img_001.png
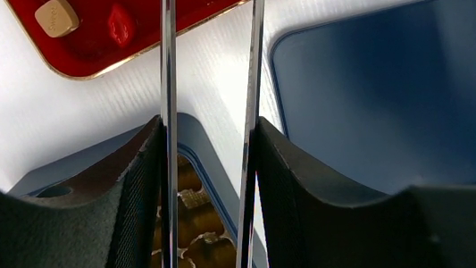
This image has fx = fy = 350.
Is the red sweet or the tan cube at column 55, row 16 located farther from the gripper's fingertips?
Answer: the tan cube
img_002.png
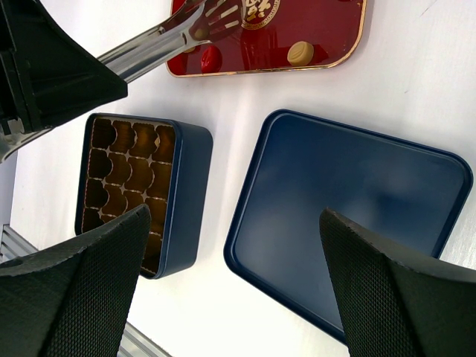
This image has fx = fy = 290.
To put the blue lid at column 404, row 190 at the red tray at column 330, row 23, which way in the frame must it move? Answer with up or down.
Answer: up
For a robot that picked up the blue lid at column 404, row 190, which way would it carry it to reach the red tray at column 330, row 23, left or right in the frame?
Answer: left
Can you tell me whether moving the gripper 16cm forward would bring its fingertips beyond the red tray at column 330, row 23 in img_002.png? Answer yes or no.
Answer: no
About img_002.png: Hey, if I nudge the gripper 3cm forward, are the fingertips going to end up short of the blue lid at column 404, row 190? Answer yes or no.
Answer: yes
